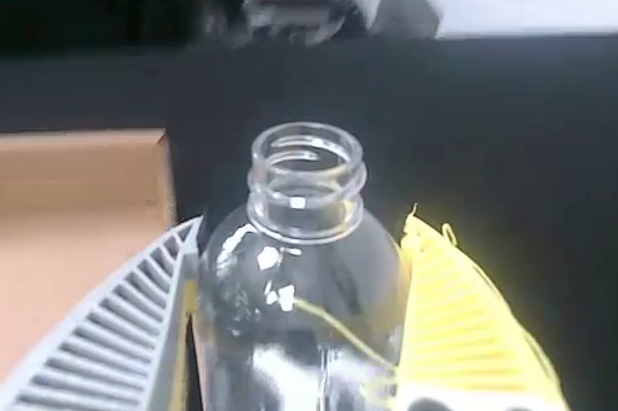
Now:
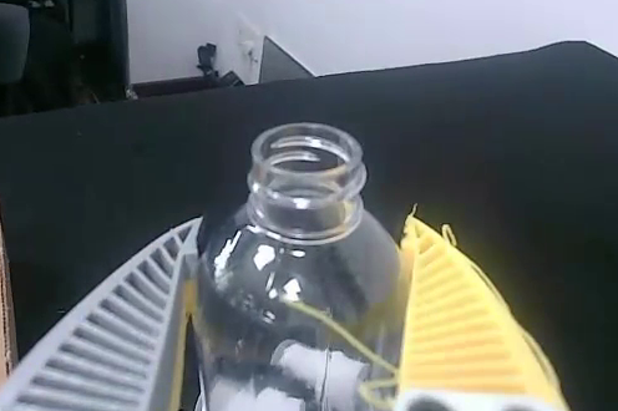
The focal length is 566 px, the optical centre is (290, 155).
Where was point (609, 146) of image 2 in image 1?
out of view
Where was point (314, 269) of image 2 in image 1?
moved
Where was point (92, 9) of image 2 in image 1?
out of view
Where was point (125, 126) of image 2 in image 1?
[257, 68]
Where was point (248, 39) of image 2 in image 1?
out of view
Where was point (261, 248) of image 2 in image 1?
moved
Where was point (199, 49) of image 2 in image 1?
out of view
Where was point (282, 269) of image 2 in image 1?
moved
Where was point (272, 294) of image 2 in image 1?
moved
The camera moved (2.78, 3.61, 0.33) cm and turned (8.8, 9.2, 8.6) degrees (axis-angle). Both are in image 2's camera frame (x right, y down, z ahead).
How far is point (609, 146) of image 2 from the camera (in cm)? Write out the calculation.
In image 1: out of view, so can't triangulate
Depth ≈ 54.4 cm
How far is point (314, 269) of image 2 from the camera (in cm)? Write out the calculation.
In image 1: it moved, so can't triangulate
Depth ≈ 10.8 cm
